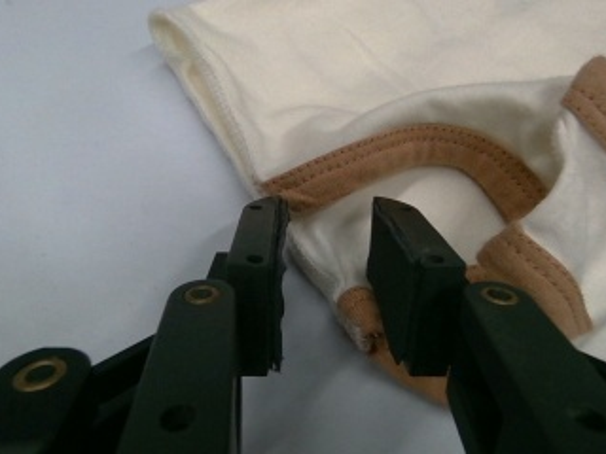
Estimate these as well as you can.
which of the spot at <203, 261> and the spot at <65, 371> does the camera see from farther away
Answer in a sentence. -> In terms of distance to the camera, between the spot at <203, 261> and the spot at <65, 371> the larger belongs to the spot at <203, 261>.
How far away from the viewer does the spot at <605, 343> sit in metres? Answer in a sentence. -> From where the picture was taken, the spot at <605, 343> is about 0.101 m away.
Camera distance of the spot at <489, 436> in metres? Answer in a sentence. -> The camera sees the spot at <489, 436> at a depth of 0.061 m.
How far does the camera sit from the spot at <472, 61> in metres? Answer in a sentence. -> Relative to the camera, the spot at <472, 61> sits at a depth of 0.145 m.
Work out how far the spot at <605, 343> is from the spot at <472, 61>. I need it in metres. Answer in a sentence. -> distance from the spot at <605, 343> to the spot at <472, 61> is roughly 0.099 m
Of the spot at <565, 286> and the spot at <17, 63>, which lies nearer to the camera? Answer in a sentence. -> Between the spot at <565, 286> and the spot at <17, 63>, the one more in the foreground is the spot at <565, 286>.
What is the distance between the spot at <203, 261> and the spot at <489, 436>, measured point to point in metres? Answer in a sentence. -> Taking depth into account, the spot at <203, 261> and the spot at <489, 436> are 0.077 m apart.
